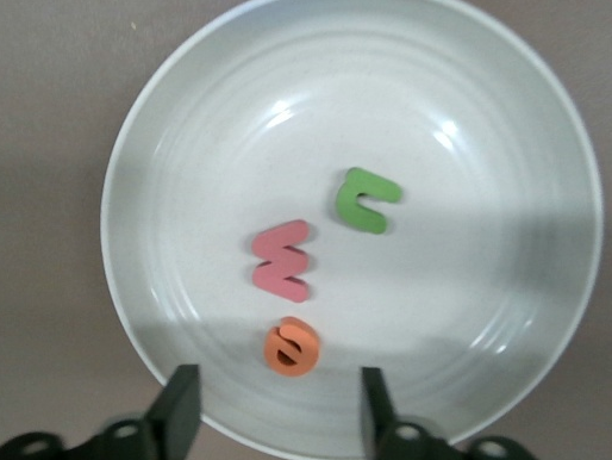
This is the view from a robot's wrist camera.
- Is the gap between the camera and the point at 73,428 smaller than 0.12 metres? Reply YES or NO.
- NO
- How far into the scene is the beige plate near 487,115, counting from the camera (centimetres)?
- In this image, the depth of the beige plate near 487,115 is roughly 18.2 centimetres.
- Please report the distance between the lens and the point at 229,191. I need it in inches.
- The camera is separated from the point at 229,191 by 7.8 inches.
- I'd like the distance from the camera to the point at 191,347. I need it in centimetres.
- The z-distance from the camera to the point at 191,347 is 20.9 centimetres.
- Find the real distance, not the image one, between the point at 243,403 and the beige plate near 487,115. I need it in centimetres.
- A straight line from the point at 243,403 to the beige plate near 487,115 would be 16.4 centimetres long.
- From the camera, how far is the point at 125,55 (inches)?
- Seen from the camera, the point at 125,55 lies at a depth of 7.7 inches.
